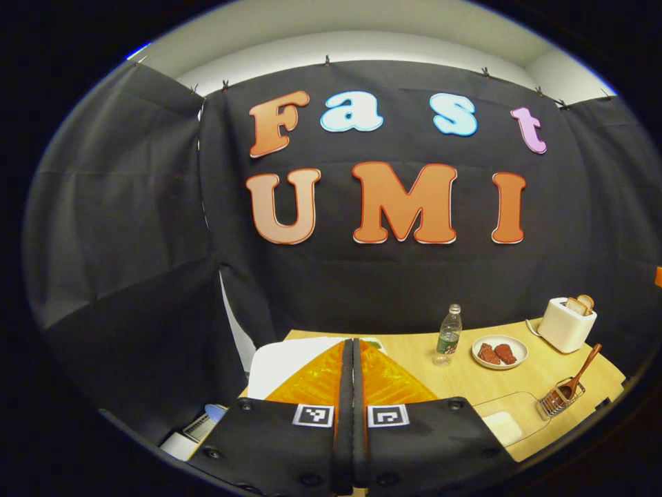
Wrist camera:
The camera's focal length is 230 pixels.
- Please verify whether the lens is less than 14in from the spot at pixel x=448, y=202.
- no
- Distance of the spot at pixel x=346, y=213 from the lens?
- Depth: 74.0cm.
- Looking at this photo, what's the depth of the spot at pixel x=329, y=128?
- It's roughly 69.8cm from the lens.
